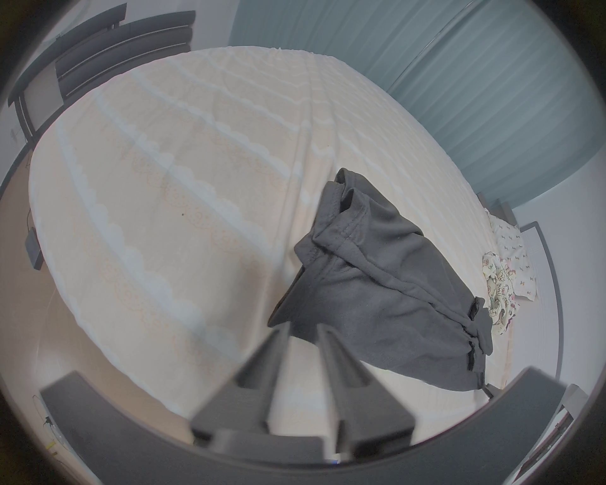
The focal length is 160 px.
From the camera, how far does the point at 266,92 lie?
0.719ft

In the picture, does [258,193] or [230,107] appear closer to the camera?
[258,193]

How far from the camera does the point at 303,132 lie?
193mm

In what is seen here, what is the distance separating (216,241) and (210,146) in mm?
103

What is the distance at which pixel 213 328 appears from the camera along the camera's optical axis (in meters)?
0.095

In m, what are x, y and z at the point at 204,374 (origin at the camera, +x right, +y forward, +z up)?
(-0.066, 0.082, -0.089)

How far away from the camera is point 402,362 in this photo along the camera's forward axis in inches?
5.30

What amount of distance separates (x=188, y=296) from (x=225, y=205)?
7.5cm

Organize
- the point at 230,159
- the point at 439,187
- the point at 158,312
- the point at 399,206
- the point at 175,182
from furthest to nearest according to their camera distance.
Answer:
1. the point at 439,187
2. the point at 399,206
3. the point at 230,159
4. the point at 175,182
5. the point at 158,312

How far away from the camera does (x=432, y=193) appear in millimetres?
329

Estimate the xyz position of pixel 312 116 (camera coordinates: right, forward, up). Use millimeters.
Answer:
(18, 221, 198)

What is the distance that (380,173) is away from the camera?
24.3 cm

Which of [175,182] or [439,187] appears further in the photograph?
[439,187]

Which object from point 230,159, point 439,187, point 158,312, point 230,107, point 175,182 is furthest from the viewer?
point 439,187

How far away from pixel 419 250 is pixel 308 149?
19.3 centimetres

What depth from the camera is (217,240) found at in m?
0.115

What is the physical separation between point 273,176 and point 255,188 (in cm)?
2.5

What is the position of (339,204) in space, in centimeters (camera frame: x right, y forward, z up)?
(3.6, 15.0, 3.6)

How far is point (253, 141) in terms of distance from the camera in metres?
0.163

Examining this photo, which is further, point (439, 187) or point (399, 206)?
point (439, 187)

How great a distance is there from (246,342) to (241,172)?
0.143 meters

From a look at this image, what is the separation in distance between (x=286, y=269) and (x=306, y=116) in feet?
0.745

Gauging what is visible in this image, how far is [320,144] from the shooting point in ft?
0.655
